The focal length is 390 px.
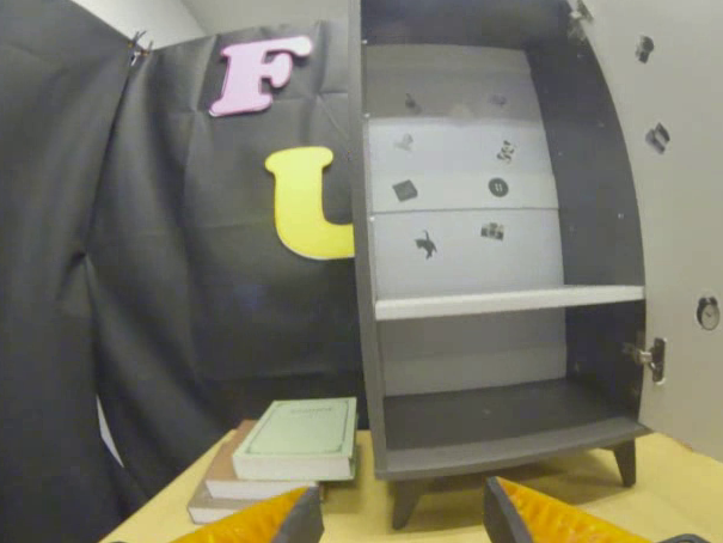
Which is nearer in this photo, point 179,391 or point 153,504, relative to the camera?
point 153,504

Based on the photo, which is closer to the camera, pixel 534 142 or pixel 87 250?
pixel 534 142

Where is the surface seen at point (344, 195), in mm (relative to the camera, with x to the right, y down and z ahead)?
(-42, -204, 886)

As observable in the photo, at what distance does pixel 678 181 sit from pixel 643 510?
20.04 inches

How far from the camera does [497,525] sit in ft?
0.333

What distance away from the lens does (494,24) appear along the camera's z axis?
599 mm

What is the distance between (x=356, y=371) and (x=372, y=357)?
47.8 centimetres

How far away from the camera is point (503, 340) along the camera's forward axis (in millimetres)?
663

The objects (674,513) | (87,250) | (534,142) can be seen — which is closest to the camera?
(674,513)

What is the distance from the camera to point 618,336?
471mm

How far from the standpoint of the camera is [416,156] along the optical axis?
712mm

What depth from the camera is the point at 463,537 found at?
37.5 cm

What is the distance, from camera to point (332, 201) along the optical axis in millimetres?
884

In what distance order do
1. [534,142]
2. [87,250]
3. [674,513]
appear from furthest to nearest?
[87,250] > [534,142] > [674,513]

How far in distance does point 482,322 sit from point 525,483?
0.339 m

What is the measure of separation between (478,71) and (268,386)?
3.132ft

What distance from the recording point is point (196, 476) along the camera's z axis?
577 millimetres

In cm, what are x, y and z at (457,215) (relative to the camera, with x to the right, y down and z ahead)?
(17.9, -12.2, 70.0)

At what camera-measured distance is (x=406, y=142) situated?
71.5cm

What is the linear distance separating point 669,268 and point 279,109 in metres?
0.984

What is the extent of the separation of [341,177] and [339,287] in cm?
30.0

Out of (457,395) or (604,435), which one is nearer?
(604,435)

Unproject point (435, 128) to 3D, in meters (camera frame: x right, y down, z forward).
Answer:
(0.142, -0.331, 0.715)
